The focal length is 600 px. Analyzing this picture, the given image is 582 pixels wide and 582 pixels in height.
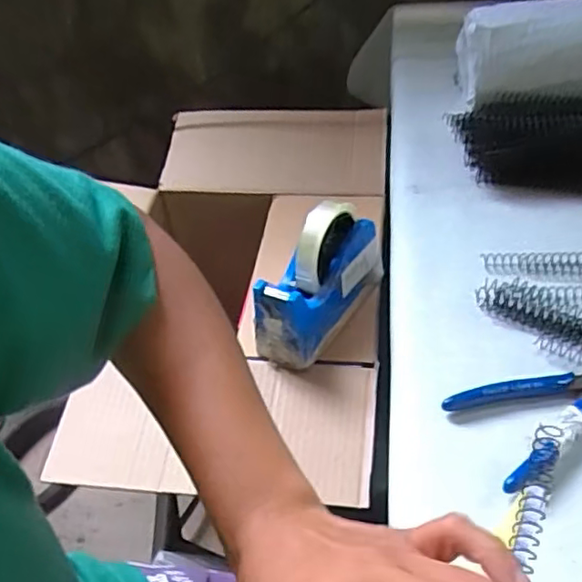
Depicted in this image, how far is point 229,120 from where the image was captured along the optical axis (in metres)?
0.87

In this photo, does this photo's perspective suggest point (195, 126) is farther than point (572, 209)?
Yes

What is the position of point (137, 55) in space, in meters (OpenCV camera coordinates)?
(-0.285, -0.434, 1.161)

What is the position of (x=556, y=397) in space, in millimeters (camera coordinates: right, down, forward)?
(170, 68, 378)

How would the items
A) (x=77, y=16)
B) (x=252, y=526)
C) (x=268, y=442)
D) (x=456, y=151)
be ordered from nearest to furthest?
1. (x=252, y=526)
2. (x=268, y=442)
3. (x=456, y=151)
4. (x=77, y=16)

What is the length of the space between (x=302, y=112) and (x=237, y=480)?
671 millimetres

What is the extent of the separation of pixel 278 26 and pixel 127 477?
0.79m

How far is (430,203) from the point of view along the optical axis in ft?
1.83

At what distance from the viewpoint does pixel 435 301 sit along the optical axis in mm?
462

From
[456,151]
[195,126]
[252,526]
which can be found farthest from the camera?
[195,126]

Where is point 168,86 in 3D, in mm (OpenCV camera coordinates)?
(-235, -392, 1202)

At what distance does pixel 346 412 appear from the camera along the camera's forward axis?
562mm

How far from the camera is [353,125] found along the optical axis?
832 mm

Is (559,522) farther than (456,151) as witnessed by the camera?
No

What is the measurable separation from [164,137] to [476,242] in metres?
0.95

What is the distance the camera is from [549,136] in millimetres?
553

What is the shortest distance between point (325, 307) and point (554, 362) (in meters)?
0.24

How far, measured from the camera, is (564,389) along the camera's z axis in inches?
14.99

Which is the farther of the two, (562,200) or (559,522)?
(562,200)

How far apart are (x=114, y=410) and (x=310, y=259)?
23.2 cm

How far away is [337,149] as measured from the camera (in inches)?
33.48

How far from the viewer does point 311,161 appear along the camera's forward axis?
86.6 centimetres

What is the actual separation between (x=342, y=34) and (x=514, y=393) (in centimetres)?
78.7
